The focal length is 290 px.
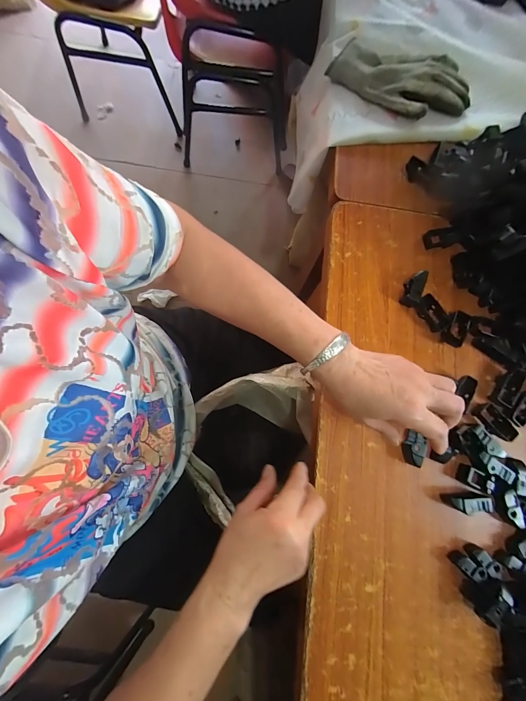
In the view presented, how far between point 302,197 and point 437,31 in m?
0.315

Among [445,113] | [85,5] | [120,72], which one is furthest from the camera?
[120,72]

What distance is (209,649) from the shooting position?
236 millimetres

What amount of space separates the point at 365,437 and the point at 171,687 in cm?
29.0

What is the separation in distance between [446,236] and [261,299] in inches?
11.92

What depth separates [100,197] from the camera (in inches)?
7.80

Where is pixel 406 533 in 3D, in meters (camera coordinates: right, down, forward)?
(0.173, 0.220, 0.343)

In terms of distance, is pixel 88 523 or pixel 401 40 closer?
pixel 88 523

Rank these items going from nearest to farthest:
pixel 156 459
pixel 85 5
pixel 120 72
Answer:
pixel 156 459, pixel 85 5, pixel 120 72

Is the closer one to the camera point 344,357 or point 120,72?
point 344,357

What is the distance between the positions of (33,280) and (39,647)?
0.837ft

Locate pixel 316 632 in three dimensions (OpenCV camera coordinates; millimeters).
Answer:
(59, 312, 313)

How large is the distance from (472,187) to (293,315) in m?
0.329

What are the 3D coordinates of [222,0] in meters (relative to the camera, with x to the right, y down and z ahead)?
(-0.091, -0.780, 0.659)

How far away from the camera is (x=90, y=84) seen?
3.266 ft

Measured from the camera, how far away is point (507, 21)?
50.8 cm

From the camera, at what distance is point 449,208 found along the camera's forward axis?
1.348 feet

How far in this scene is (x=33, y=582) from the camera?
19.5 cm

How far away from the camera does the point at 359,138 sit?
440mm

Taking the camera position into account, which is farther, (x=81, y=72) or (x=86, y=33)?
(x=81, y=72)

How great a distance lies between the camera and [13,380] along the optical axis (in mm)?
183

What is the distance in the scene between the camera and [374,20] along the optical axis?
1.535ft

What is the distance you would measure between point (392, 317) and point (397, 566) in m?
0.305
